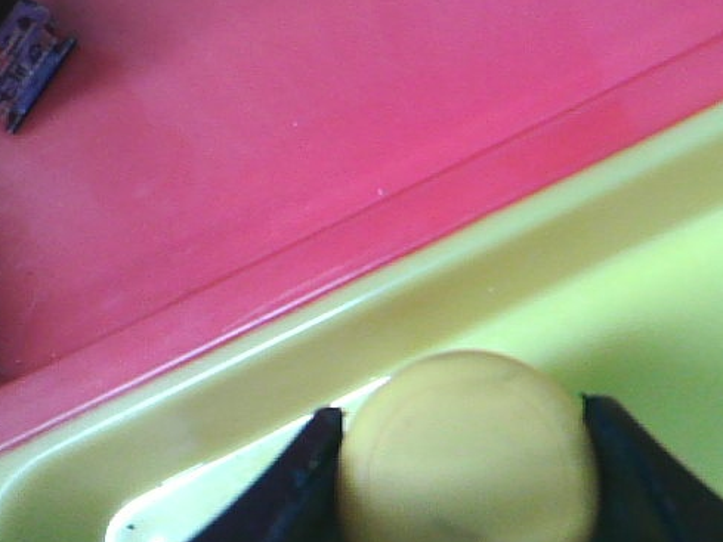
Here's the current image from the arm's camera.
How far left/right must the TCP travel to sit in line with the small circuit board at pixel (30, 49) (cm)? Format: JSON Use signs: + is right. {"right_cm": -11.9}
How far forward of the tool tip is the small circuit board at pixel (30, 49), along the tool axis (cm)? Format: JSON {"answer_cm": 10.7}
